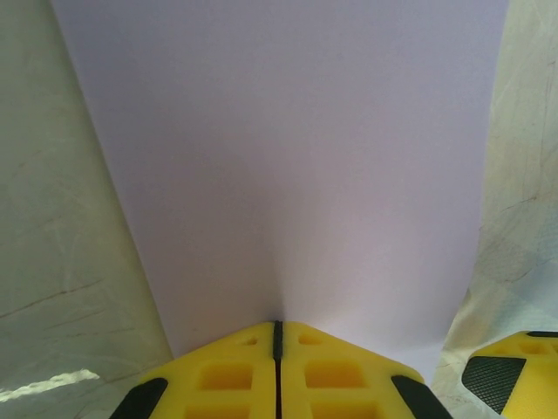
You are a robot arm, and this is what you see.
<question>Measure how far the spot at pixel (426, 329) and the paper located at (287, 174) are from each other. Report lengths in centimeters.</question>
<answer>about 10.8 centimetres</answer>
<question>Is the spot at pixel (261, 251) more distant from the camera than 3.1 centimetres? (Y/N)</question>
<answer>Y</answer>
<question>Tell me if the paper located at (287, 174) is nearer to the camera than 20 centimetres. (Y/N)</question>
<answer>Y</answer>
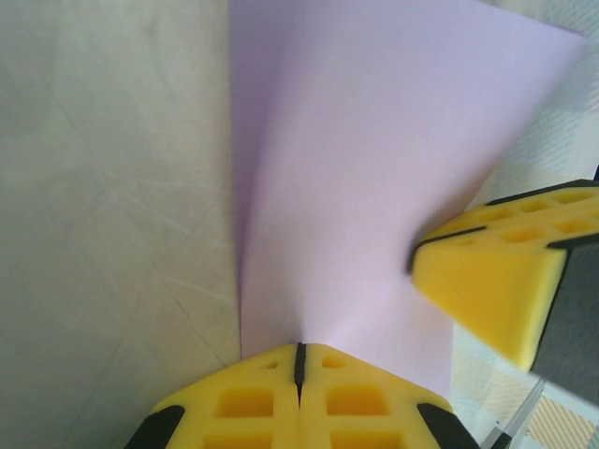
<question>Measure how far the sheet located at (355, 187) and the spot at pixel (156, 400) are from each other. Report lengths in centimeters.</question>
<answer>about 5.4 centimetres</answer>
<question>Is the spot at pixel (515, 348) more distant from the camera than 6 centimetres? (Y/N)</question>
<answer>Y</answer>
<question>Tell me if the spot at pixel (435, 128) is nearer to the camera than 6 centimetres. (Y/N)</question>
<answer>N</answer>
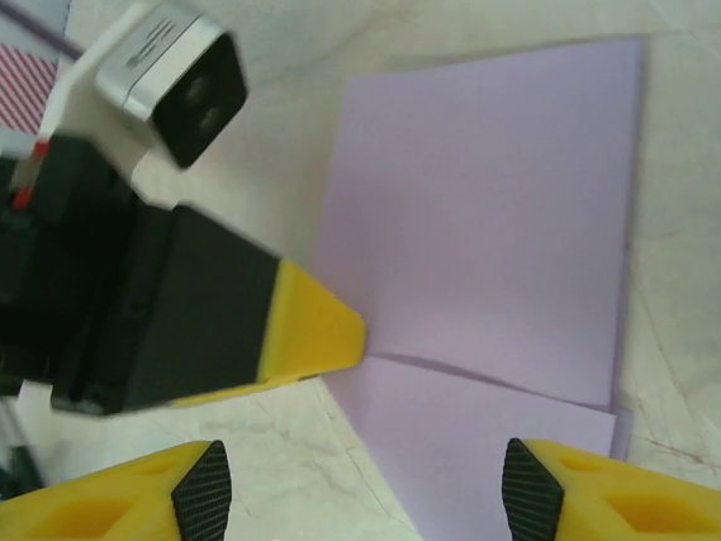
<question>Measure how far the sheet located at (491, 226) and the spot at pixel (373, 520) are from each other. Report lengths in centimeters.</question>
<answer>about 12.0 centimetres</answer>
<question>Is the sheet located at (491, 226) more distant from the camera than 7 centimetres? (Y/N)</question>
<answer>Y</answer>
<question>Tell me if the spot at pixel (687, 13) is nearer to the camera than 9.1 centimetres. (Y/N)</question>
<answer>N</answer>
